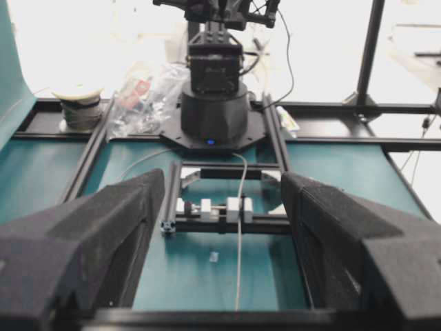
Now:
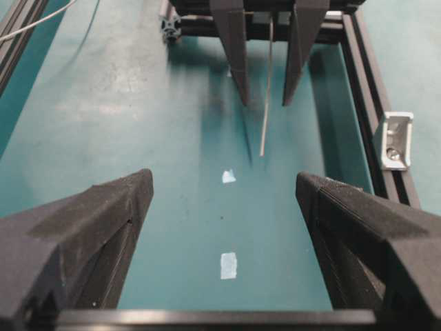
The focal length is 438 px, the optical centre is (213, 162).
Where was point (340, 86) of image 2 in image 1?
[291, 266]
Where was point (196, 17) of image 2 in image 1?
[186, 219]
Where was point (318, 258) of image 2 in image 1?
on the gripper
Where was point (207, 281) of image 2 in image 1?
out of view
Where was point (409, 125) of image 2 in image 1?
hidden
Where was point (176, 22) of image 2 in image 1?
[172, 223]
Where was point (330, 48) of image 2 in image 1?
[284, 236]
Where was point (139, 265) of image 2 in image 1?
out of view
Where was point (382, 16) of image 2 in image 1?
hidden
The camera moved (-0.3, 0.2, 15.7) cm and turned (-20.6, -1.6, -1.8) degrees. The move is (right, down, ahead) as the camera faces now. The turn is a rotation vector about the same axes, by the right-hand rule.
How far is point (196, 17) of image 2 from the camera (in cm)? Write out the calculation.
In image 1: (186, 219)
Lens distortion: small
Corrected for the turn = (186, 219) rotated by (20.6, 1.6, 1.8) degrees = (199, 59)
Shift in y = 59 - 17 = 42 px
Pixels from centre = 59 - 162 = -103 px
Depth = (focal length * move down - pixels from centre * move ahead) / shift = (438 * 0.2 - (-103) * 15.7) / 42 = (87.6 - (-1617.1)) / 42 = 1704.7 / 42 = 40.6 cm
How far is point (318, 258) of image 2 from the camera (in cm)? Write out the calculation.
In image 1: it moves with the camera, so can't triangulate
Estimated depth ≈ 14.0 cm
